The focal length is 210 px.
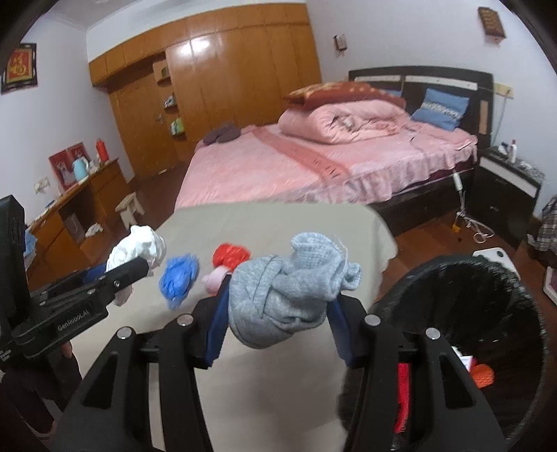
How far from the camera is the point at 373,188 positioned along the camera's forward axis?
34.20 inches

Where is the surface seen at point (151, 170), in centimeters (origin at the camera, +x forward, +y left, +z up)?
(329.8, 234.9, 106.2)

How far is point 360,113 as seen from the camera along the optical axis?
3.348ft

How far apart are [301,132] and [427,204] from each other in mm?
865

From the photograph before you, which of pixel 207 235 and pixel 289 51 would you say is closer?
pixel 207 235

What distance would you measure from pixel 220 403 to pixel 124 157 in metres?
4.17

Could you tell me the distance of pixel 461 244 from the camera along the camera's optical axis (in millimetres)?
877

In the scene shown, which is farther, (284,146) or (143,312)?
(284,146)

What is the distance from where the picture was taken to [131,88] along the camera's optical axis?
239.4 centimetres

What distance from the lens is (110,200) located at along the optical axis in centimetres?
170.3

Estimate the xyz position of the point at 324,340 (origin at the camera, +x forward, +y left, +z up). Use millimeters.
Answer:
(240, -58, -143)

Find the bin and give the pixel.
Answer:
(494, 295)

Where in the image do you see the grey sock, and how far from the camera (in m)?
(288, 289), 0.093 m

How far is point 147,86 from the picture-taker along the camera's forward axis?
2.49 meters

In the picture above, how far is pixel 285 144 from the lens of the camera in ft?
4.04

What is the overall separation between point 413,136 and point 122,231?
2.63 metres

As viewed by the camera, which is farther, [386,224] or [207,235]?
[386,224]

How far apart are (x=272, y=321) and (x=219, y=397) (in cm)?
20.2

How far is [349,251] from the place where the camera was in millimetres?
361
